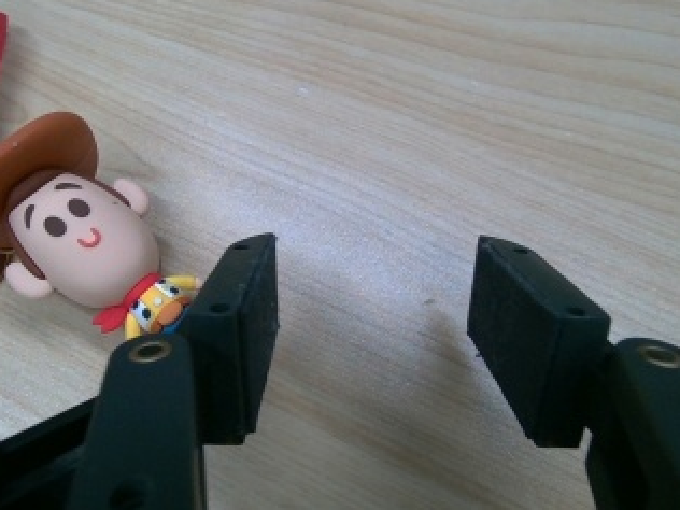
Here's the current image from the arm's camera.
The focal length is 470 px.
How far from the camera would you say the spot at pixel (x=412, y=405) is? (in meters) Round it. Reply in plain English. The estimated depth of the spot at pixel (x=412, y=405) from the camera is 0.11 meters.
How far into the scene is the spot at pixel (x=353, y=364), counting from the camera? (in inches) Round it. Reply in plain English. The camera is separated from the spot at pixel (x=353, y=364) by 4 inches.
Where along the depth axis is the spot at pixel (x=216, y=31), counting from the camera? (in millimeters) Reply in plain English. The spot at pixel (x=216, y=31) lies at roughly 159 millimeters from the camera.
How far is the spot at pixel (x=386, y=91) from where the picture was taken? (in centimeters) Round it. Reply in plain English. Along the camera's viewing axis, the spot at pixel (x=386, y=91) is 15 centimeters out.
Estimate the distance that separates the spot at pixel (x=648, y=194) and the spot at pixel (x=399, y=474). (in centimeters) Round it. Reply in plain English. The straight-line distance between the spot at pixel (x=648, y=194) and the spot at pixel (x=399, y=474) is 10 centimeters.
